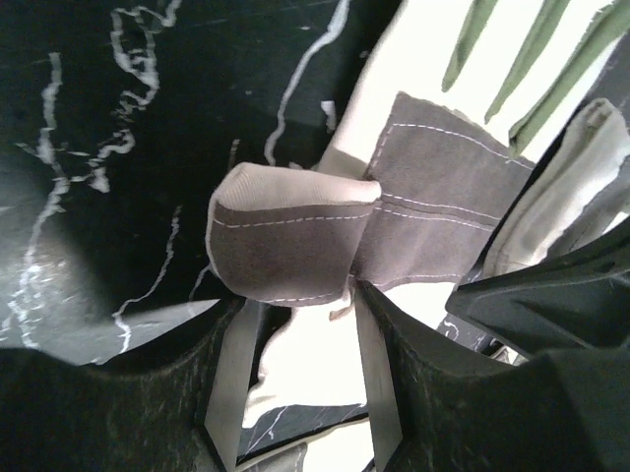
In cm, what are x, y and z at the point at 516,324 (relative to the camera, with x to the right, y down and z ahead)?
(11.6, 4.8, 21.3)

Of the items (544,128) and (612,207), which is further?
(612,207)

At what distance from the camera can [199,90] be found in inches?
4.08

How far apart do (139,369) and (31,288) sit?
0.068m

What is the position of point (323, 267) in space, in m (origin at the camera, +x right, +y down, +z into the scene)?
(0.005, 0.010, 0.132)

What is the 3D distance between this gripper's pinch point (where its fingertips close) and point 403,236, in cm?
4.6

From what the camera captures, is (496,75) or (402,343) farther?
(496,75)

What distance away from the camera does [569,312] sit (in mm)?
199

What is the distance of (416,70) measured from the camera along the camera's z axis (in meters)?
0.124

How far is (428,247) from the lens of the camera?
0.179 m

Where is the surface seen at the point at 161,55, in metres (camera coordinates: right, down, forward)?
(-0.036, -0.046, 0.095)

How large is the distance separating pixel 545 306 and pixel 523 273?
20 millimetres

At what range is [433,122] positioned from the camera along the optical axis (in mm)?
140

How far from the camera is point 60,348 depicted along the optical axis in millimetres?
121

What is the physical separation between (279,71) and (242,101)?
1.4 centimetres

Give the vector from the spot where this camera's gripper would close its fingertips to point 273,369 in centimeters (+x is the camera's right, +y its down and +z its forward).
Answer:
(-1.4, 3.9, 2.1)

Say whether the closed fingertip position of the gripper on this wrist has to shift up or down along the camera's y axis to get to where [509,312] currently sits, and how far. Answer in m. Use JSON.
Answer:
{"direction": "down", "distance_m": 0.022}

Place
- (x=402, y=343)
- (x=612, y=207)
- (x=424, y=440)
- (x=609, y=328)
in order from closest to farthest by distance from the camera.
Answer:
(x=424, y=440), (x=402, y=343), (x=609, y=328), (x=612, y=207)

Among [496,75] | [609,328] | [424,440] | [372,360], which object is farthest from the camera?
[609,328]

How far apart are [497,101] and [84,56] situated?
5.69 inches

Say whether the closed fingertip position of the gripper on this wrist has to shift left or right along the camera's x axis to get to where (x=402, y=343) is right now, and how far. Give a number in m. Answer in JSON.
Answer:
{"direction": "right", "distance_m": 0.021}

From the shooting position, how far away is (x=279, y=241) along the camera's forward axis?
0.116 meters

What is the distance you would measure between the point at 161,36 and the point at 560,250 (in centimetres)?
32.3

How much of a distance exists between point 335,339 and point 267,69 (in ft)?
0.386

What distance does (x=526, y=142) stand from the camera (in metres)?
0.181

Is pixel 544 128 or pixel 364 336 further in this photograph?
pixel 544 128

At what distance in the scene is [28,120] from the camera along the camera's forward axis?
0.286ft
